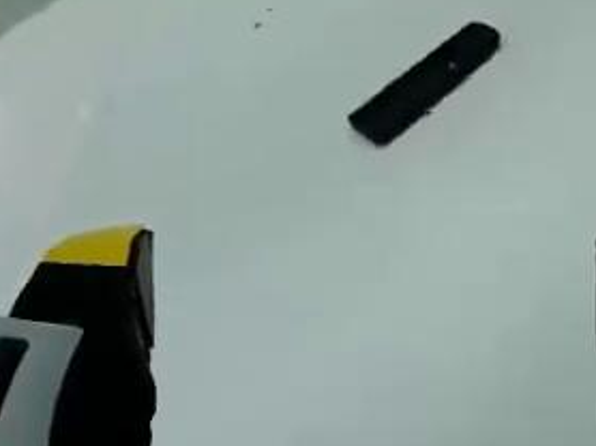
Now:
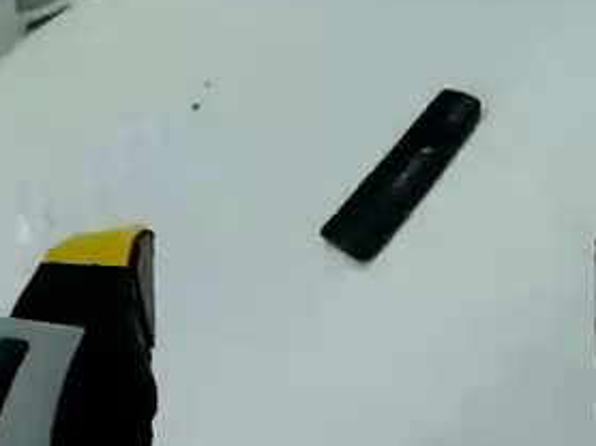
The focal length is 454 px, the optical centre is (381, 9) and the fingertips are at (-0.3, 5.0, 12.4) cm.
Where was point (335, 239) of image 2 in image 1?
[358, 124]
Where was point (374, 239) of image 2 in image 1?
[394, 127]
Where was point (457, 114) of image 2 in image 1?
[479, 43]
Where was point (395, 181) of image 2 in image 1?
[417, 87]
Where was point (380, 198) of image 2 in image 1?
[401, 99]
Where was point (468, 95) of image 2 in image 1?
[491, 28]
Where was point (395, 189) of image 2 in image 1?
[416, 93]
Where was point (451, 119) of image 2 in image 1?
[473, 46]
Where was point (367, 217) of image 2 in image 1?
[389, 113]
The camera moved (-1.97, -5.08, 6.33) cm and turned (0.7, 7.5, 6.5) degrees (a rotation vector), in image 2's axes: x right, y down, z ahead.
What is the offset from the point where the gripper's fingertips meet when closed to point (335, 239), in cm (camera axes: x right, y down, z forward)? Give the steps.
Same point in image 1: (358, 124)
Lens distortion: too large to triangulate
Depth by eye ≈ 26.2 cm
Right of the camera ≈ -2.9 cm
Down from the camera ≈ 14.6 cm
Offset = (right, down, depth) - fingertips = (-2.9, 14.6, 26.2) - (-0.3, 5.0, 12.4) = (-2.6, 9.6, 13.8) cm
Between the fingers? no
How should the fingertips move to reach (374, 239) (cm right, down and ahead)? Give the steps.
Same point in image 1: (394, 127)
Lens distortion: too large to triangulate
Depth by eye ≈ 26.1 cm
Right of the camera ≈ -0.5 cm
Down from the camera ≈ 14.5 cm
Offset = (right, down, depth) - fingertips = (-0.5, 14.5, 26.1) - (-0.3, 5.0, 12.4) = (-0.2, 9.5, 13.7) cm
Between the fingers? no
